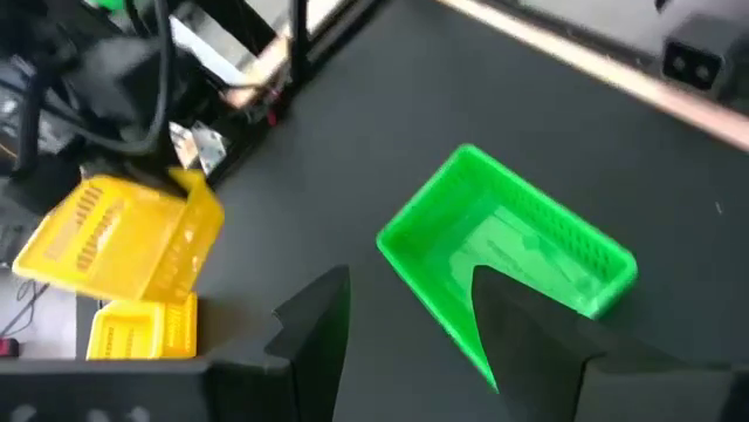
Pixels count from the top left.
<question>how far to the green baskets at <503, 253> from the fingertips
I need it in cm. Tell me briefly.</question>
<answer>Looks like 25.5 cm.</answer>
